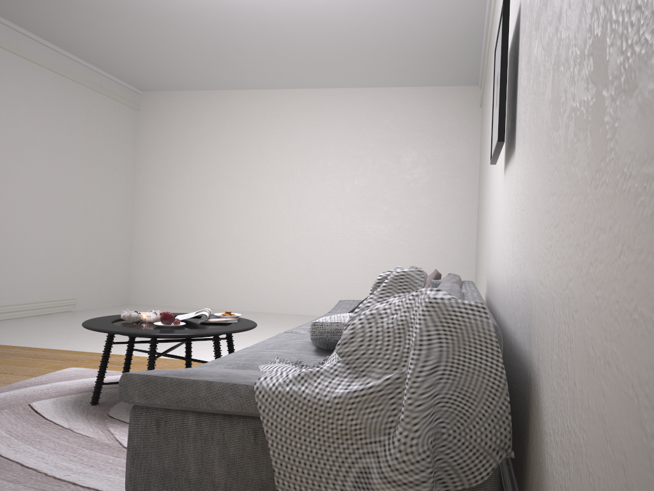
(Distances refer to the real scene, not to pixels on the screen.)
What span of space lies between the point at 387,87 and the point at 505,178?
5463 millimetres

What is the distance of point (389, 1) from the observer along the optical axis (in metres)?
5.20

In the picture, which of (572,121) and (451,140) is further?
(451,140)

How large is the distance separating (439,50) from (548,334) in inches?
224

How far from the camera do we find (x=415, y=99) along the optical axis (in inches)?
306

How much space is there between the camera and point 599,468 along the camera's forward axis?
2.52 ft

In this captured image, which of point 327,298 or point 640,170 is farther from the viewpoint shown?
point 327,298

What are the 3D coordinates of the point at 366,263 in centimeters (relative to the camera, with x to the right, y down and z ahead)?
(23, 24, 785)

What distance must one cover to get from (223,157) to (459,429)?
24.1 feet

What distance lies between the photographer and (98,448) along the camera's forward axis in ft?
7.77

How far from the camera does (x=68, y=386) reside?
11.1 ft

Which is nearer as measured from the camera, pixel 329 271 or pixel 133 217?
pixel 329 271

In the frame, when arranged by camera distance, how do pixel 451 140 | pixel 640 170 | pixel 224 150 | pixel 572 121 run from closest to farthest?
pixel 640 170, pixel 572 121, pixel 451 140, pixel 224 150

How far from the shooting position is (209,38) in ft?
20.6

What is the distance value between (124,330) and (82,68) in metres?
5.72

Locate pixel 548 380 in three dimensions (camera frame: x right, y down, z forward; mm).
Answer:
(427, 288, 1213)

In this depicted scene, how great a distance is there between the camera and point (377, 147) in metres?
7.85

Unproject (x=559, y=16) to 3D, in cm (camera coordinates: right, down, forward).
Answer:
(47, -51, 127)

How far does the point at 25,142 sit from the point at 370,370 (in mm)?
6284

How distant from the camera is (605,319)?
2.52 ft

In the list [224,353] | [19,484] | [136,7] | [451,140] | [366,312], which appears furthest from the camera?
[451,140]

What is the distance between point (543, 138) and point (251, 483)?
123cm

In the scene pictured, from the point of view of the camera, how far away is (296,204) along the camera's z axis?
26.4 ft
